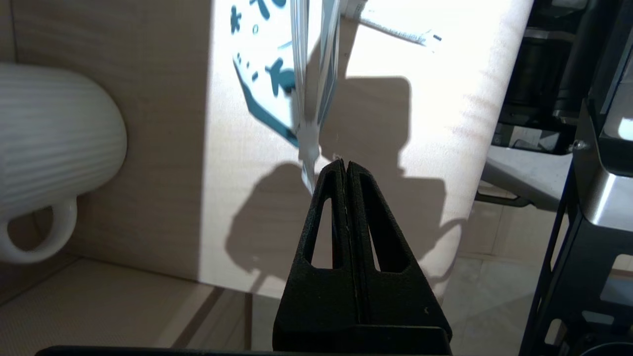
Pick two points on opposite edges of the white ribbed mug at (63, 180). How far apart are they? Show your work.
True size ≈ 12.3 cm
Opposite edges: (63, 70), (63, 245)
Size in the image = 245 - 70 = 175 px
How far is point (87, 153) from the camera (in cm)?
20.8
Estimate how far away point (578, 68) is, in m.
0.379
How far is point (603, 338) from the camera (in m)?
0.327
